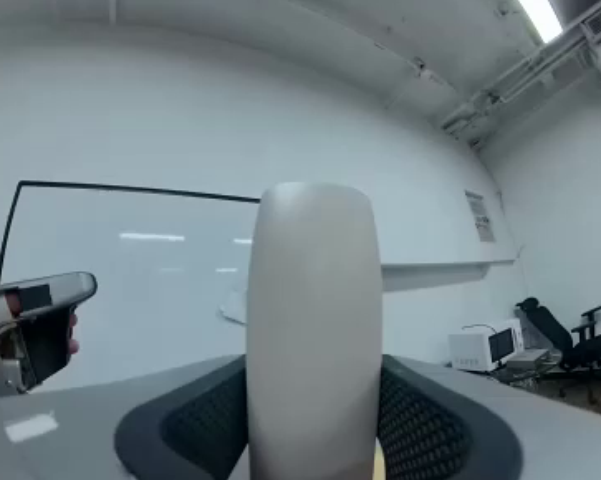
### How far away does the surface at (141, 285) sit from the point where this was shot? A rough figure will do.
77 cm

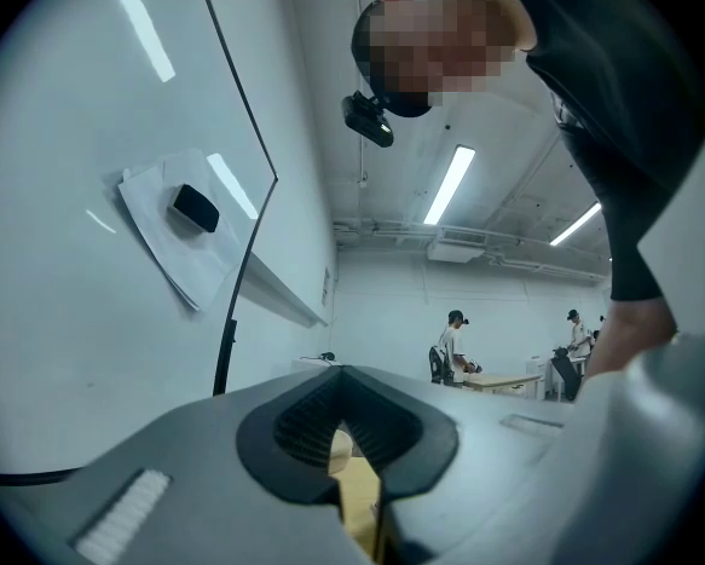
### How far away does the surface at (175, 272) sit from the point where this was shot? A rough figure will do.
27 cm

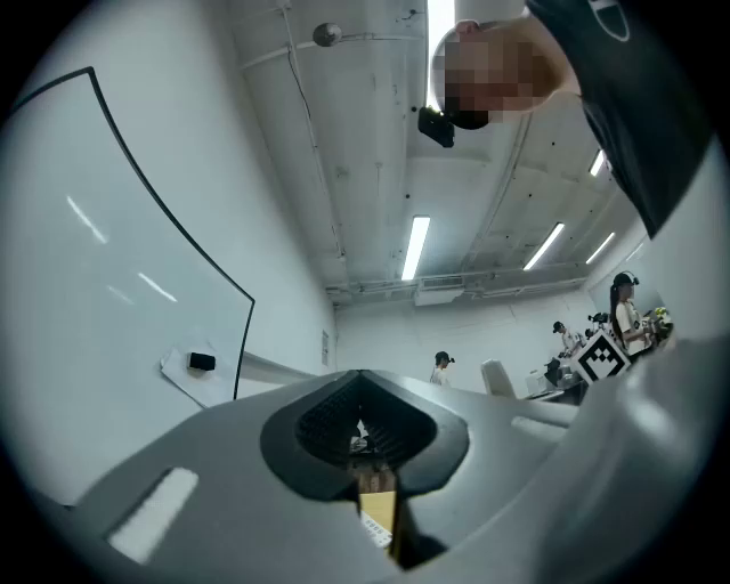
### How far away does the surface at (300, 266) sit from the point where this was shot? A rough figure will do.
211 cm

